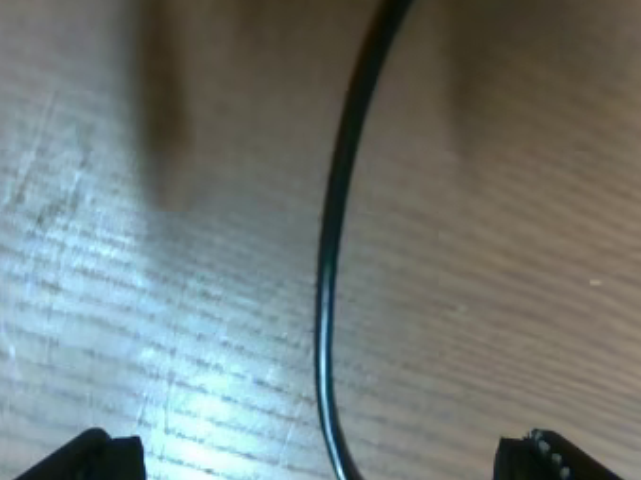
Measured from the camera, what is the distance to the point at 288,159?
0.454ft

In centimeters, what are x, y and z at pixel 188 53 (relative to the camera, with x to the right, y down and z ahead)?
(-2.7, -3.9, 12.8)

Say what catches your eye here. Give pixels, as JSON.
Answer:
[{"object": "black cable", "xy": [328, 250]}]

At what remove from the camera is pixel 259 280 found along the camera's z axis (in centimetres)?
14.7

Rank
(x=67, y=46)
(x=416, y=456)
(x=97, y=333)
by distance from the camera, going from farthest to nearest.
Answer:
(x=416, y=456)
(x=97, y=333)
(x=67, y=46)

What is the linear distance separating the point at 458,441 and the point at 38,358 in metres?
0.11

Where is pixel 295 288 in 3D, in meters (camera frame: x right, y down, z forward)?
(-0.006, 0.012, 0.148)

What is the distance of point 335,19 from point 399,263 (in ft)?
0.19

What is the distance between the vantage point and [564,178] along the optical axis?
0.15 m

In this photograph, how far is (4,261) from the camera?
0.14 meters

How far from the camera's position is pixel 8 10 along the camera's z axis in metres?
0.12

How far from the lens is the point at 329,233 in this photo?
14.5 centimetres

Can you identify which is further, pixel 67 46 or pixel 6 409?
pixel 6 409

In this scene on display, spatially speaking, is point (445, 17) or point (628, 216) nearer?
point (445, 17)

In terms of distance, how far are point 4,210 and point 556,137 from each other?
127 millimetres

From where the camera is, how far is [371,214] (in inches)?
5.72

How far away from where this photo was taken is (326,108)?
0.14 metres

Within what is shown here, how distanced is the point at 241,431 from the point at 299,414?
0.02 m
